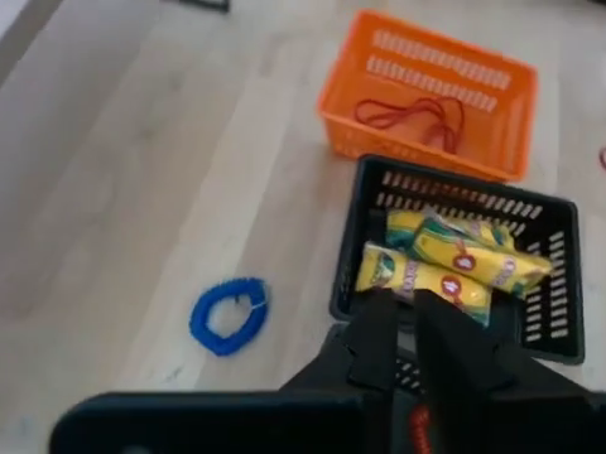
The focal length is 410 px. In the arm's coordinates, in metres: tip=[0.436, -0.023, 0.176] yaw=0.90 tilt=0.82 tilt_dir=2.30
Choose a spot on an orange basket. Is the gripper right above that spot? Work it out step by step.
Orange basket: pixel (402, 64)
Where the gripper would land: (332, 377)
Gap right in the image: about 0.046 m
Gap up in the image: about 0.251 m
Image right, in the arm's axes = (cos(yaw), sin(yaw)) = (cos(0.90), sin(0.90)) = (0.622, 0.783)
Image up, in the arm's axes = (-sin(yaw), cos(yaw)) = (-0.783, 0.622)
Move = gap right * image right + gap up * image up = 0.046 * (0.622, 0.783) + 0.251 * (-0.783, 0.622) = (-0.168, 0.192) m
Target = tip + move = (0.436, -0.023) + (-0.168, 0.192) = (0.268, 0.169) m
Length of the move = sqrt((-0.168)^2 + 0.192^2) = 0.255 m
Lined up (within 0.02 m)? 0.255 >= 0.02, so no
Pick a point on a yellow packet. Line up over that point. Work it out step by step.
Yellow packet: pixel (390, 270)
Where the gripper would land: (332, 377)
Gap right in the image: about 0.032 m
Gap up in the image: about 0.065 m
Image right, in the arm's axes = (cos(yaw), sin(yaw)) = (cos(0.90), sin(0.90)) = (0.622, 0.783)
Image up, in the arm's axes = (-sin(yaw), cos(yaw)) = (-0.783, 0.622)
Move = gap right * image right + gap up * image up = 0.032 * (0.622, 0.783) + 0.065 * (-0.783, 0.622) = (-0.031, 0.065) m
Target = tip + move = (0.436, -0.023) + (-0.031, 0.065) = (0.405, 0.042) m
Length of the move = sqrt((-0.031)^2 + 0.065^2) = 0.072 m
Already lined up (within 0.02 m)? 0.072 >= 0.02, so no
